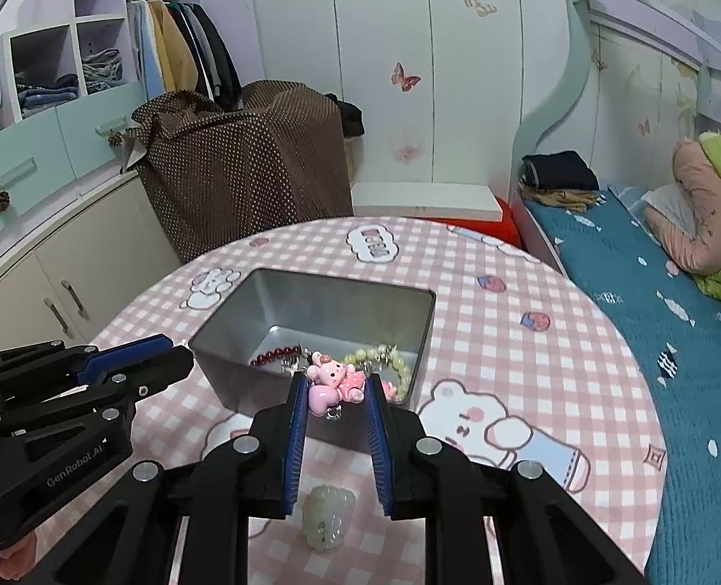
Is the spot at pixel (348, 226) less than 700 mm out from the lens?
yes
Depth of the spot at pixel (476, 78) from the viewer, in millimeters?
Close to 1134 mm.
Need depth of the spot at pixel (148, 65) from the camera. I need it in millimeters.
Roughly 742 mm.
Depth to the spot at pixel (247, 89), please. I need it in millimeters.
1177 mm from the camera.
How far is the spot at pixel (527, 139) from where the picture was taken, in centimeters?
122.3 cm from the camera.
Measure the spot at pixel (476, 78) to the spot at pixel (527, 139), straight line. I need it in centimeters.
It comes to 34.4 cm.
